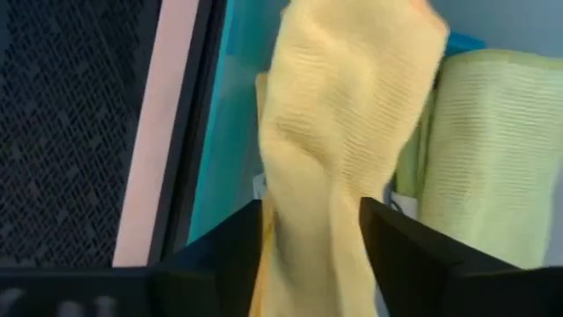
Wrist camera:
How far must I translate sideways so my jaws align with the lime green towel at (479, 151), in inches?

3.0 inches right.

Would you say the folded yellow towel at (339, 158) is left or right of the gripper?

The answer is right.

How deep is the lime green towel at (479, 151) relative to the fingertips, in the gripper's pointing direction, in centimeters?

Close to 2.3 centimeters.

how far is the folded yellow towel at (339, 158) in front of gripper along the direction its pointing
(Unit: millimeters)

13 millimeters along the approach axis.

